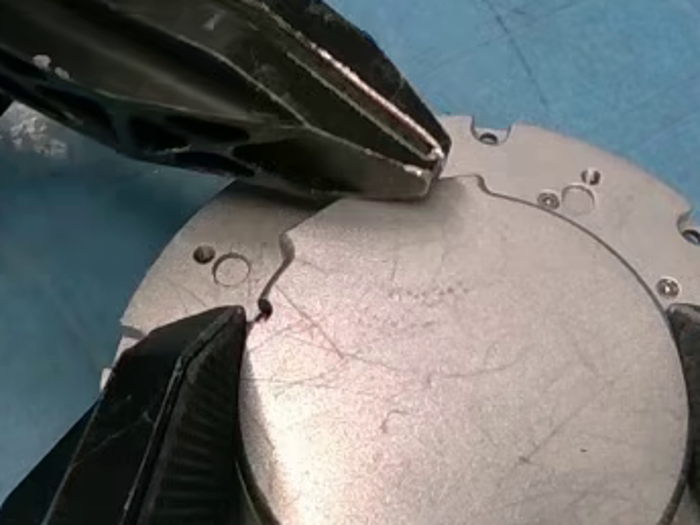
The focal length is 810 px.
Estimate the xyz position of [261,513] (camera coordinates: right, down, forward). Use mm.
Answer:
(-10, 28, 91)

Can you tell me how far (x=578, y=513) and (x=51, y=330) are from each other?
0.104 meters

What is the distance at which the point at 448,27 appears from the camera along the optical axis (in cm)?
18.4

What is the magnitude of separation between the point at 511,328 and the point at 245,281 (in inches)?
1.41

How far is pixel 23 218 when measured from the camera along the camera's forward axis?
164 mm

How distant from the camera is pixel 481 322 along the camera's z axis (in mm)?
100

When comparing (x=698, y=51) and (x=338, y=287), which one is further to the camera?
(x=698, y=51)

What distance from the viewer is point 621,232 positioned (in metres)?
0.113

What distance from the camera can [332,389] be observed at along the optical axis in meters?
0.096

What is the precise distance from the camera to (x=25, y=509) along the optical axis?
0.067 metres

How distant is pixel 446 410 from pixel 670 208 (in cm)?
4.8

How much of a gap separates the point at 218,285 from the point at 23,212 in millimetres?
75

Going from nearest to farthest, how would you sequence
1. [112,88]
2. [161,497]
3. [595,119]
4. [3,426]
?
[161,497] → [112,88] → [3,426] → [595,119]

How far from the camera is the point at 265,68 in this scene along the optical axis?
0.325 ft

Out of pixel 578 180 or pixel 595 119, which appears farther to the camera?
pixel 595 119

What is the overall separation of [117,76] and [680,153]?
0.382 feet

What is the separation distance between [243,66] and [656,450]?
0.066m

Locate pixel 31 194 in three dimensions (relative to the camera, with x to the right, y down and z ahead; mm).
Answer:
(-65, -14, 166)

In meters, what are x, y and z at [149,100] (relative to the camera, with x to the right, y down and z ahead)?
(-0.024, -0.020, 0.099)

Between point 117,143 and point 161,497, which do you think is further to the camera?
point 117,143

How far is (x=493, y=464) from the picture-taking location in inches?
3.56

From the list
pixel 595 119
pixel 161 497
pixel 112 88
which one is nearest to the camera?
pixel 161 497

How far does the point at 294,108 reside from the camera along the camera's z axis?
3.88 inches
